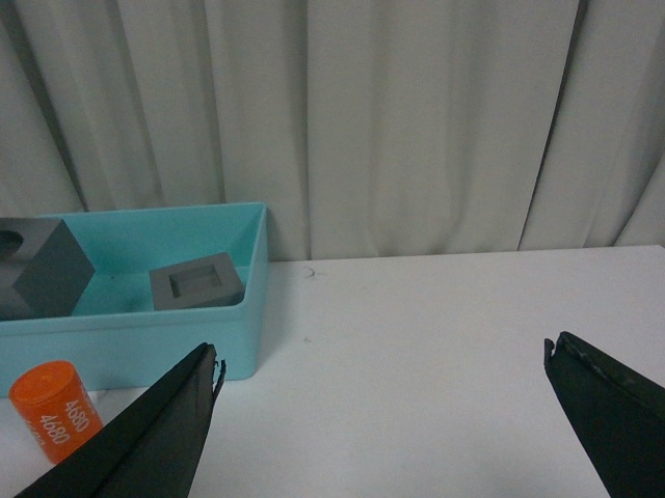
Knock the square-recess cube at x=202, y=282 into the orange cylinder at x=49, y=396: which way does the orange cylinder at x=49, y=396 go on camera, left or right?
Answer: left
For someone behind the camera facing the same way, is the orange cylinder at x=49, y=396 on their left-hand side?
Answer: yes
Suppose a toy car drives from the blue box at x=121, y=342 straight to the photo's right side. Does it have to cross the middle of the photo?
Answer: yes
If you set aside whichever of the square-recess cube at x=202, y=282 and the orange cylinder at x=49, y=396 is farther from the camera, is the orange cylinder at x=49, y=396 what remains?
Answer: yes
